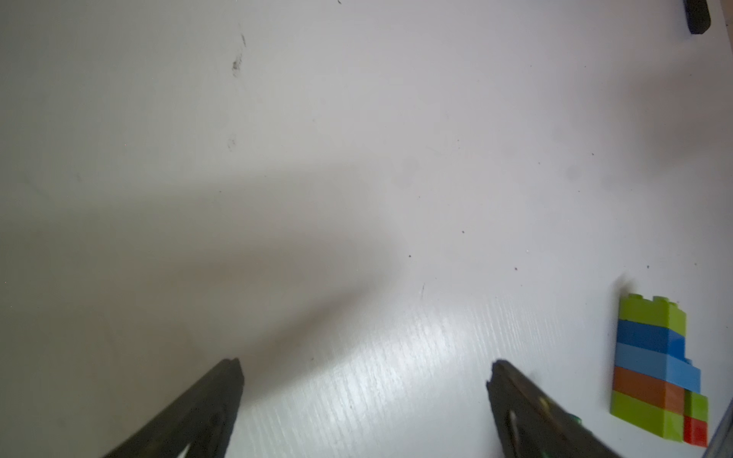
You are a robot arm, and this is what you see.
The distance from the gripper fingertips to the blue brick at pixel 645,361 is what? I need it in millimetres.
around 264 millimetres
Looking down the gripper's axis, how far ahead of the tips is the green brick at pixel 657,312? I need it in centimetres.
around 9.9 centimetres
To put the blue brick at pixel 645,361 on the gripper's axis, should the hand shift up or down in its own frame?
down
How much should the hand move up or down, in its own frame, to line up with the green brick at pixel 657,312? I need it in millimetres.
down: 68 millimetres
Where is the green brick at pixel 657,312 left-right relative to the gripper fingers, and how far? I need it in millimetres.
right: 245 millimetres
